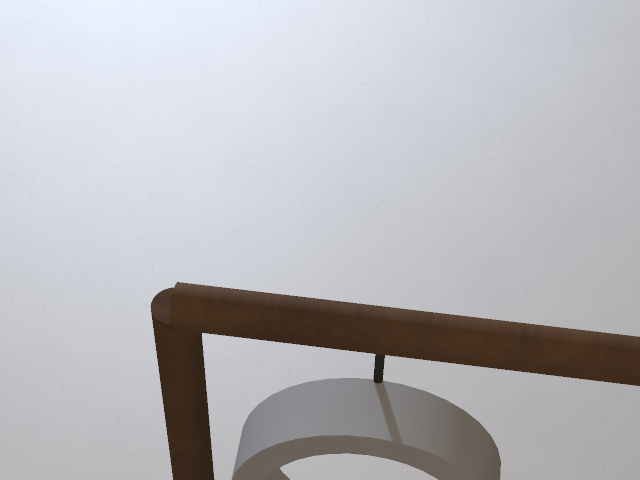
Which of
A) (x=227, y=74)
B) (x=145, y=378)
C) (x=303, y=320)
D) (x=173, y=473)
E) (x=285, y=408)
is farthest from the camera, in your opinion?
(x=227, y=74)

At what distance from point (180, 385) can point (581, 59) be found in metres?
0.891

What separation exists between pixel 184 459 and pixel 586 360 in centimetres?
16.2

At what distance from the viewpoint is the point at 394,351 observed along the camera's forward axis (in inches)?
16.23

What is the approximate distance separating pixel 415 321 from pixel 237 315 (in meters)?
0.058

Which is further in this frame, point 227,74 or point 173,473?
point 227,74

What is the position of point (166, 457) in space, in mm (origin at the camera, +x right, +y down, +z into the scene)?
(-113, 160, 930)

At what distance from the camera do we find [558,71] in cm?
123.5

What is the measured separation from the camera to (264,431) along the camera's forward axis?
1.453ft

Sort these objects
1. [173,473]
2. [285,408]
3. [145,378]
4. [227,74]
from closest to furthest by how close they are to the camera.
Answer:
1. [285,408]
2. [173,473]
3. [145,378]
4. [227,74]

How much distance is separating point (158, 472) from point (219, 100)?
411 millimetres

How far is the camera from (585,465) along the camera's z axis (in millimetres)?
931

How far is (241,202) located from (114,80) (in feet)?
0.679

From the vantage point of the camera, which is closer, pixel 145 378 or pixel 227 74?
pixel 145 378

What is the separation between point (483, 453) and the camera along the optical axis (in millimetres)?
444

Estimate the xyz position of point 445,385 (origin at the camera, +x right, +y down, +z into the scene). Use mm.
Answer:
(97, 113, 978)

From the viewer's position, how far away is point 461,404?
966mm

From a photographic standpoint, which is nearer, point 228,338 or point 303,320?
point 303,320

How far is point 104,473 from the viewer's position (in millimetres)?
920

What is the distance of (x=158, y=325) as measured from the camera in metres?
0.422

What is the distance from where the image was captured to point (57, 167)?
44.63 inches

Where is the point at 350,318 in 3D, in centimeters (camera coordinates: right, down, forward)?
(1.0, 2.6, 41.2)

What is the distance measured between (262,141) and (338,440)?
754 millimetres
